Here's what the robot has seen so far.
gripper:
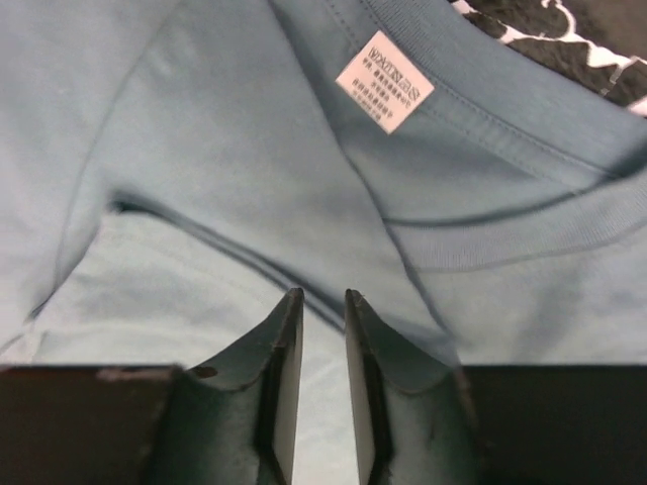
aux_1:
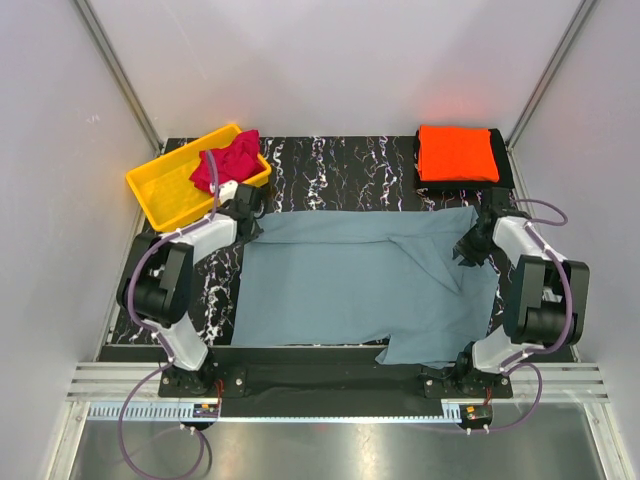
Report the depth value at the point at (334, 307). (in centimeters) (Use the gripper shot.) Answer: 19.7
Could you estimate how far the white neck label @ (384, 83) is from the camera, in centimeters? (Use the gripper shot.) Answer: 12.3
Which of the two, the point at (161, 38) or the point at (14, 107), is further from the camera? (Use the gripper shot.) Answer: point at (14, 107)
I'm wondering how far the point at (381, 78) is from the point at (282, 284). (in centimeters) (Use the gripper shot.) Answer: 10.4
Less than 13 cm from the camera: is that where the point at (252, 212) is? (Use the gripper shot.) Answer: no
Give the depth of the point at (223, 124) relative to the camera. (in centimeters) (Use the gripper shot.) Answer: 15.3
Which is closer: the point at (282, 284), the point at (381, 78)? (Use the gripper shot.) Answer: point at (381, 78)
